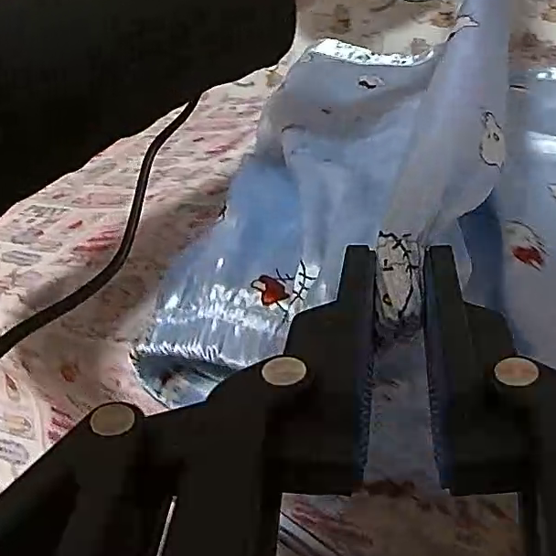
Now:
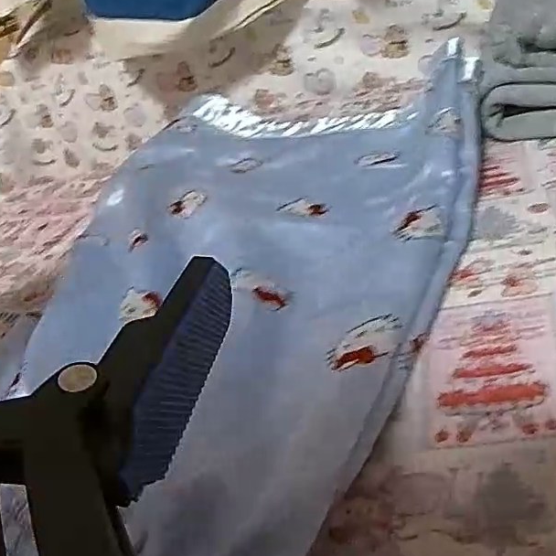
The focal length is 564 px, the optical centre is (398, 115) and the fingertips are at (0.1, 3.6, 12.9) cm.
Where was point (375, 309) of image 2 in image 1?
out of view
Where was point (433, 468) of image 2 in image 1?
out of view
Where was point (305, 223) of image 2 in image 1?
[544, 135]
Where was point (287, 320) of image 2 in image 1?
out of view
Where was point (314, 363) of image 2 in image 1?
out of view
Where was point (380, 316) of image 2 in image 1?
out of view
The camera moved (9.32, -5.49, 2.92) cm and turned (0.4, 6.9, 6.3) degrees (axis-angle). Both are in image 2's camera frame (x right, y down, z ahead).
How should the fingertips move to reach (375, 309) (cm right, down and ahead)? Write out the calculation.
In image 1: out of view, so can't triangulate
Estimated depth ≈ 22.6 cm
Right of the camera ≈ -1.0 cm
Down from the camera ≈ 8.1 cm
Offset = (right, down, depth) - fingertips = (-1.0, 8.1, 22.6) - (0.1, 3.6, 12.9) = (-1.1, 4.5, 9.7) cm
Between the fingers? no
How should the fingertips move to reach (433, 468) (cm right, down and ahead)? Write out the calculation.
In image 1: out of view, so can't triangulate
Estimated depth ≈ 16.4 cm
Right of the camera ≈ 1.2 cm
Down from the camera ≈ 12.0 cm
Offset = (right, down, depth) - fingertips = (1.2, 12.0, 16.4) - (0.1, 3.6, 12.9) = (1.1, 8.4, 3.5) cm
Between the fingers? no
